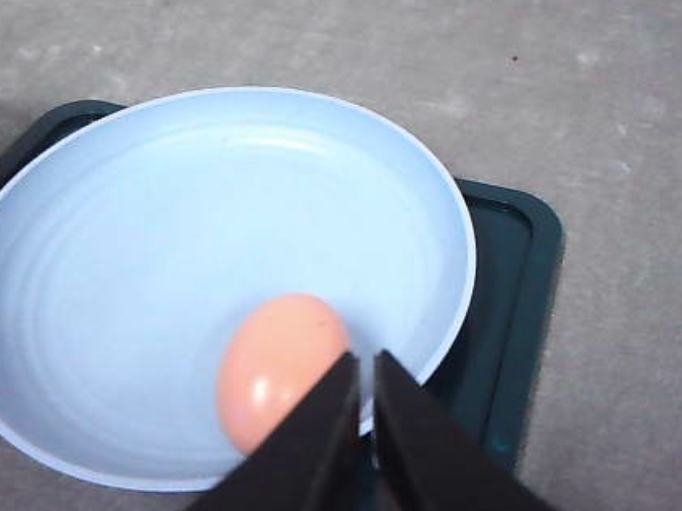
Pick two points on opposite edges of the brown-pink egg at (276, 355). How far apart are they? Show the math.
Real size: about 5.1 cm
Edges: (219, 417), (325, 302)
Size in the image = sqrt((325 - 219)^2 + (417 - 302)^2) = 156 px
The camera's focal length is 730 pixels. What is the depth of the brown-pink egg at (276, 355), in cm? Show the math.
Distance = focal length * real size / size in the image = 730 * 5.1 / 156 = 23.9 cm
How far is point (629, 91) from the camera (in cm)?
39.8
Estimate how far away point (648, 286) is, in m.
0.307
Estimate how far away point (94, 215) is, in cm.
32.5
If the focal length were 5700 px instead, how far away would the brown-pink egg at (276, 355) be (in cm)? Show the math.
Distance = focal length * real size / size in the image = 5700 * 5.1 / 156 = 186.3 cm
